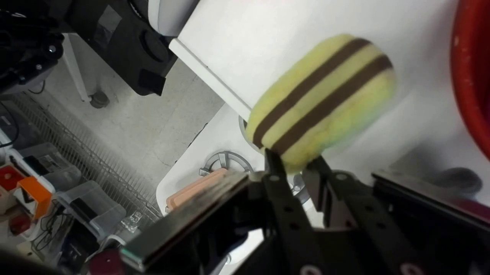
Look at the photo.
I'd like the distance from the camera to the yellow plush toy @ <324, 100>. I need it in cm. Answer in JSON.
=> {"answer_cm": 13.0}
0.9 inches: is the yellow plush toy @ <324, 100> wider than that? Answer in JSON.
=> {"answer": true}
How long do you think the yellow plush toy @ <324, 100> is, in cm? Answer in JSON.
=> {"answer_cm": 7.0}
